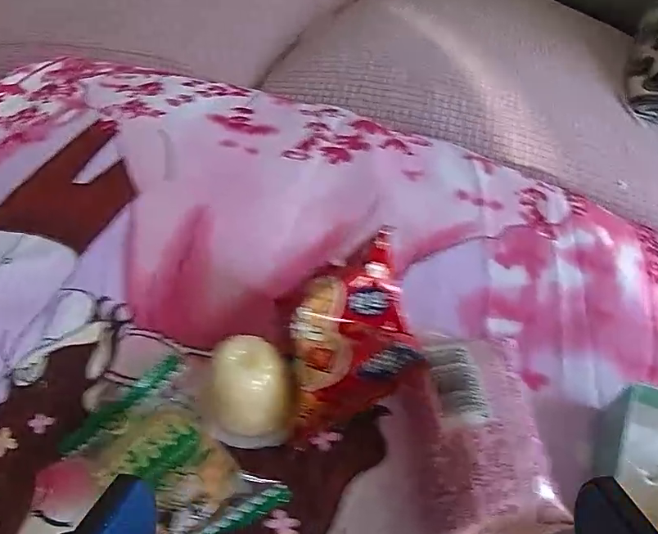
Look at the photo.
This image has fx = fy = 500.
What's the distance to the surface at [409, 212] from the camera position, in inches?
The camera is 11.7 inches from the surface at [409, 212].
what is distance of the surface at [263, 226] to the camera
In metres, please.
About 0.273 metres from the camera.
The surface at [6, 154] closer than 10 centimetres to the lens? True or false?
false
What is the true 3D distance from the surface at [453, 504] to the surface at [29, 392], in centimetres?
About 18.9 centimetres, straight-line.
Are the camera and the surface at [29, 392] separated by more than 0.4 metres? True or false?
false
